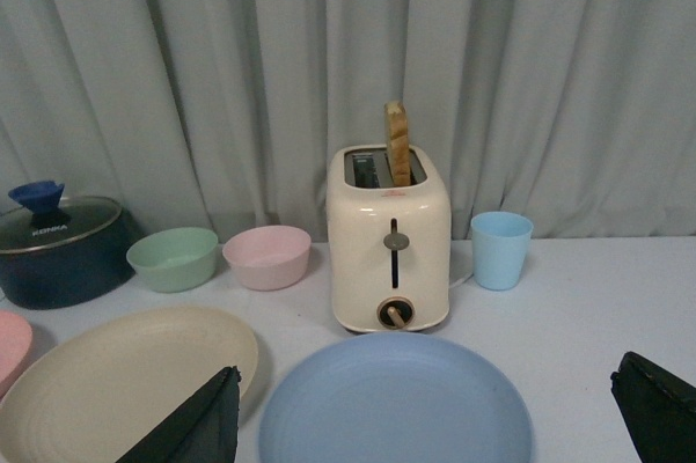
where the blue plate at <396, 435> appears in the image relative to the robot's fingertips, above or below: below
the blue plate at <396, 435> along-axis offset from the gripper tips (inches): 7.7
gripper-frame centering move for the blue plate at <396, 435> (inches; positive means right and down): [0.5, 10.1]
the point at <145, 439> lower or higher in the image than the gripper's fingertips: lower
